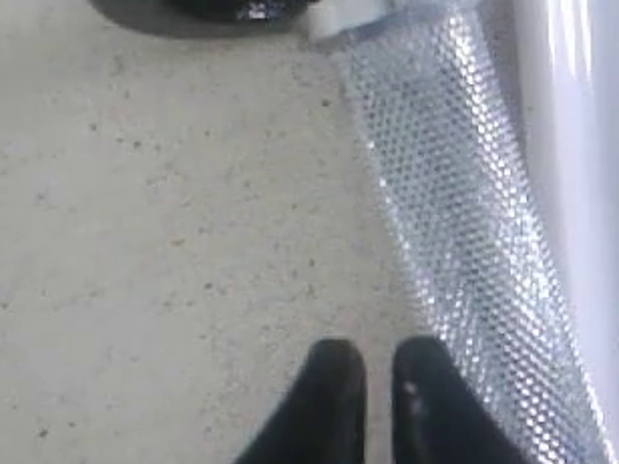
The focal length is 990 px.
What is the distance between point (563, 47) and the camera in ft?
0.675

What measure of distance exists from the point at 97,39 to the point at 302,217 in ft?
0.179

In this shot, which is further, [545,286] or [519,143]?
[519,143]

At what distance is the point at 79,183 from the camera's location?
8.04 inches

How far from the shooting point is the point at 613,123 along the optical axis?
207 millimetres

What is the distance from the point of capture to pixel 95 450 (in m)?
0.206

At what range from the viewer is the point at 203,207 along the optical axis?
0.205 meters

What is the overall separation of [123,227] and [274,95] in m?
0.041

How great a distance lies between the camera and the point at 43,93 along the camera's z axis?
20.4cm

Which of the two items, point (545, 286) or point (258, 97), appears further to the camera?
point (258, 97)

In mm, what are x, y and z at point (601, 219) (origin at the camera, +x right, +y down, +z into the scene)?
(63, -3, 208)

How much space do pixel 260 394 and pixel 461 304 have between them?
68 millimetres

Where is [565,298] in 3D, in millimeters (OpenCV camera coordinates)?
(54, 14, 207)

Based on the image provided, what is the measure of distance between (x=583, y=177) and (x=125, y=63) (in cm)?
9.8

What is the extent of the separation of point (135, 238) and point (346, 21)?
3.11 inches

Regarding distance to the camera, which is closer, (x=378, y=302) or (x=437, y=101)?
(x=437, y=101)

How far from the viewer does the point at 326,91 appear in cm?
20.5

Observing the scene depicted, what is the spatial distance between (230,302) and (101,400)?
3.2 centimetres

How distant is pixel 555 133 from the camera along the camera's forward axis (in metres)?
0.206

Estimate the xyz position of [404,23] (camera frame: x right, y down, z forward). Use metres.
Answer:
(0.014, -0.031, 0.146)

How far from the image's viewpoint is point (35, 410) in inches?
8.08
